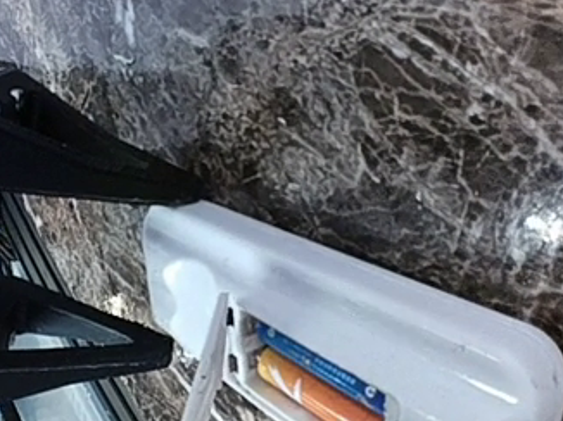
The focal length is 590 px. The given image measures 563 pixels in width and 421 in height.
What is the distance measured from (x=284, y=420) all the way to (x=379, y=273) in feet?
0.141

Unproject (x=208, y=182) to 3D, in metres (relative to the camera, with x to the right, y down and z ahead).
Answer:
(-0.022, -0.008, 0.174)

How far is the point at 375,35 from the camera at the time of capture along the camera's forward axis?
0.359 feet

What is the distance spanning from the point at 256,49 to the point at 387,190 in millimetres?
49

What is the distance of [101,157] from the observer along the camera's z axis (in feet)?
0.498

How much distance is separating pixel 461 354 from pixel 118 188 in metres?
0.100

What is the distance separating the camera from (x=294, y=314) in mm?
122

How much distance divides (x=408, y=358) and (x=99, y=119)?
176 mm

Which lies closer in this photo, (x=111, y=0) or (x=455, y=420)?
(x=455, y=420)

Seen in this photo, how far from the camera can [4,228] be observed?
0.470m

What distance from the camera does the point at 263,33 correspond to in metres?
0.135

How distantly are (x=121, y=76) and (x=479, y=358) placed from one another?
163mm

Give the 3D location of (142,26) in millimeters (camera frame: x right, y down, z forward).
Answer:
(-44, -60, 182)

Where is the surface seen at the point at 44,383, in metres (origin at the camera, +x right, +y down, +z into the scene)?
(-0.070, 0.054, 0.164)

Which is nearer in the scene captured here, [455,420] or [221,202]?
[455,420]

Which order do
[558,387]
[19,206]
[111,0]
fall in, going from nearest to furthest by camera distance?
[558,387] → [111,0] → [19,206]

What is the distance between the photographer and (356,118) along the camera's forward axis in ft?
0.393

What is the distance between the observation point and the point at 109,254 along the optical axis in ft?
0.862

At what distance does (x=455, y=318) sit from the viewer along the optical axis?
9.7cm

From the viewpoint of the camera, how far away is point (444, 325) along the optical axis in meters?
0.095

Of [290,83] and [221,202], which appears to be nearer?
[290,83]

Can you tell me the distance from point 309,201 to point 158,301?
0.212ft

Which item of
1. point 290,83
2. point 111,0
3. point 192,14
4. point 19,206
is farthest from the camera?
point 19,206
